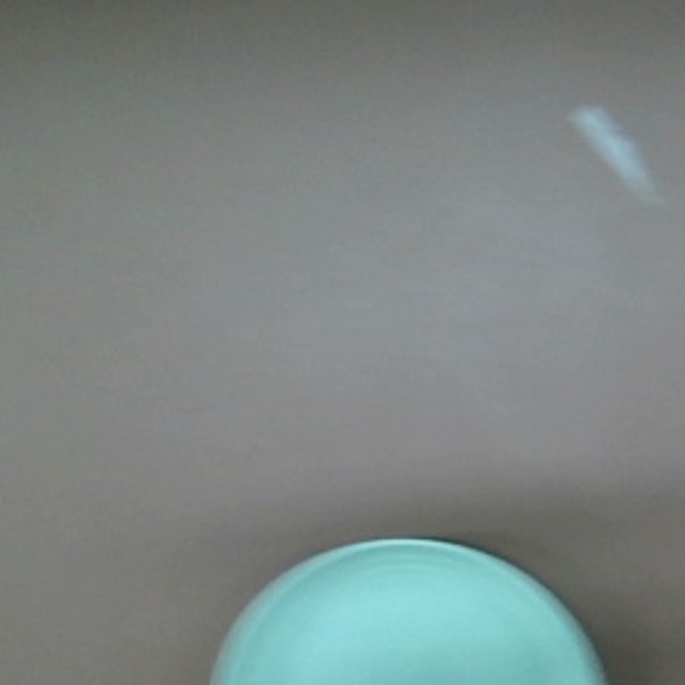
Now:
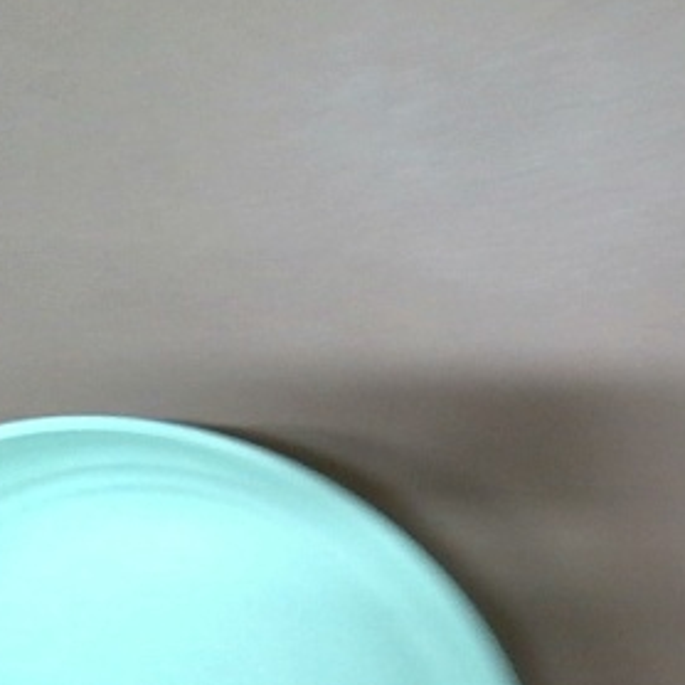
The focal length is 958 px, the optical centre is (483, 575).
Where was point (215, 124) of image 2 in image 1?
[416, 406]
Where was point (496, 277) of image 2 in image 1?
[548, 452]
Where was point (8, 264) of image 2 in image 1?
[328, 479]
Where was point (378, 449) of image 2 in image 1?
[504, 537]
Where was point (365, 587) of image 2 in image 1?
[508, 601]
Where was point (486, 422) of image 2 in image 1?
[553, 517]
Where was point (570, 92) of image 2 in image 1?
[569, 371]
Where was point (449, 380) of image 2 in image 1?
[533, 501]
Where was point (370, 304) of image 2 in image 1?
[493, 472]
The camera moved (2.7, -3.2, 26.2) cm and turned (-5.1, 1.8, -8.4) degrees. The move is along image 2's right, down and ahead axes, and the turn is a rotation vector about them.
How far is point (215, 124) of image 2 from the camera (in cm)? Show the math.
In image 1: (416, 406)
Lens distortion: small
Without the rotation = (416, 406) rotated by (5.1, -1.8, 8.4) degrees = (416, 306)
Disparity in x = 416 - 215 = 201 px
Pixels from centre = 416 - 483 = -67 px
Depth = (focal length × move right - pixels from centre × move ahead) / disparity = (958 × 2.7 - (-67) × 26.2) / 201 = (2586.6 - (-1755.4)) / 201 = 4342 / 201 = 21.6 cm
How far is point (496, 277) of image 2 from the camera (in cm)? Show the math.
In image 1: (548, 452)
Lens distortion: small
Without the rotation = (548, 452) rotated by (5.1, -1.8, 8.4) degrees = (542, 374)
Disparity in y = 374 - 277 = 97 px
Pixels from centre = 374 - 575 = -201 px
Depth = (focal length × move down - pixels from centre × move ahead) / disparity = (958 × (-3.2) - (-201) × 26.2) / 97 = (-3065.6 - (-5266.2)) / 97 = 2200.6 / 97 = 22.7 cm
